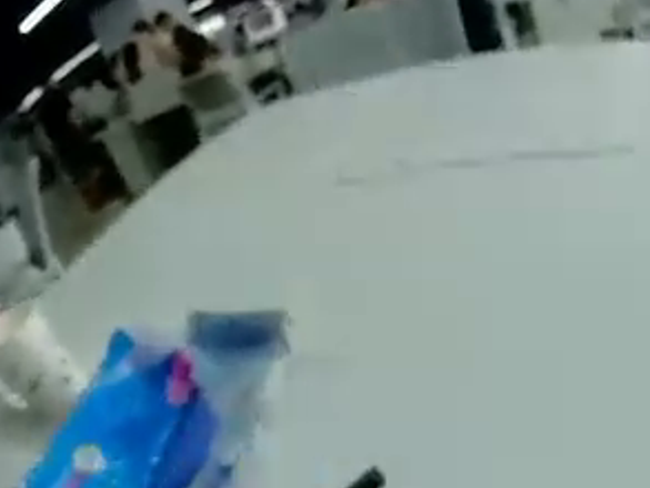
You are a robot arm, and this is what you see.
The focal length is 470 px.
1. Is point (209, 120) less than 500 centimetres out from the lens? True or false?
True
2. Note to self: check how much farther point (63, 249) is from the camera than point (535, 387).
Looks like 336 centimetres.
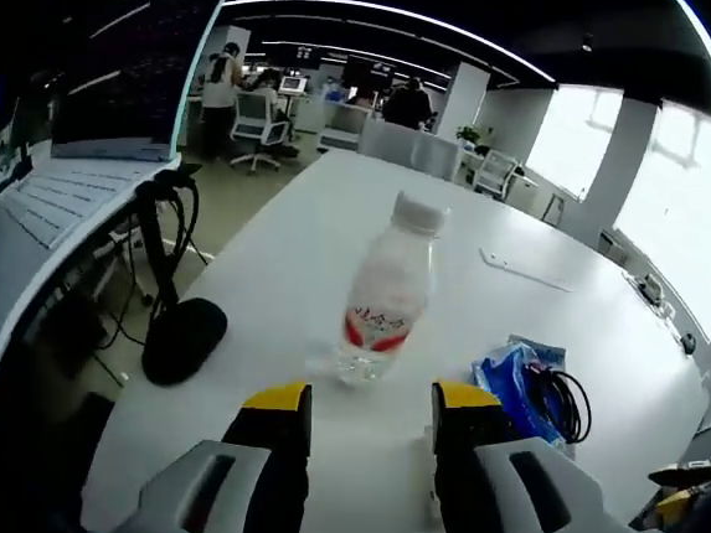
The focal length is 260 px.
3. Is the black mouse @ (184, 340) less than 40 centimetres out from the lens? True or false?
True
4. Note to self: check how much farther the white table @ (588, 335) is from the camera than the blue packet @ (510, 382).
Looks like 15 centimetres.
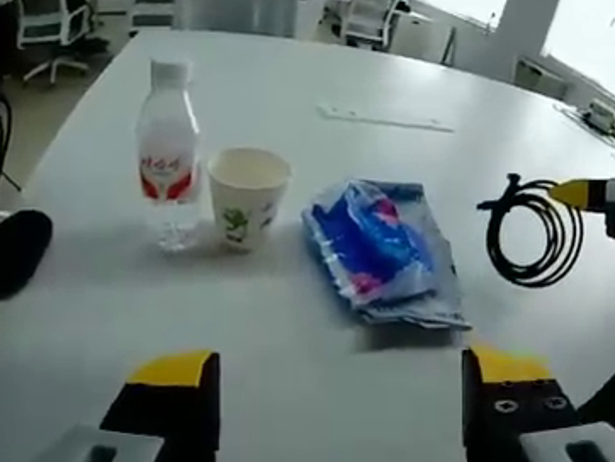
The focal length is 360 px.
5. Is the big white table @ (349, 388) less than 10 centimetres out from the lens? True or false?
False
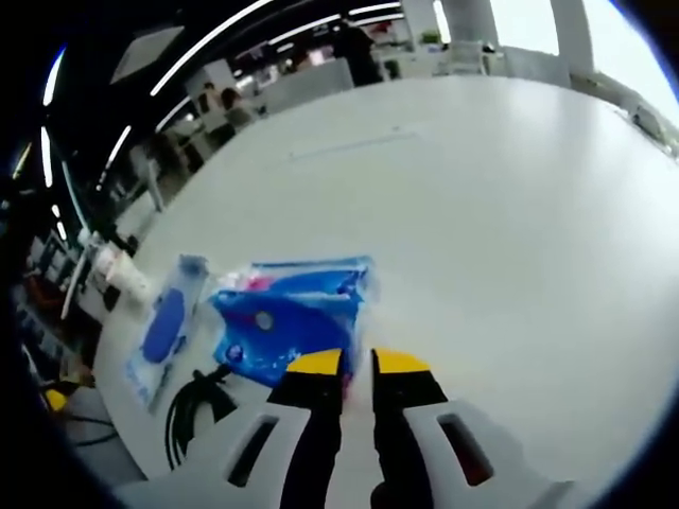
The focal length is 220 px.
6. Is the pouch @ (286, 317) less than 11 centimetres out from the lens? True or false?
False
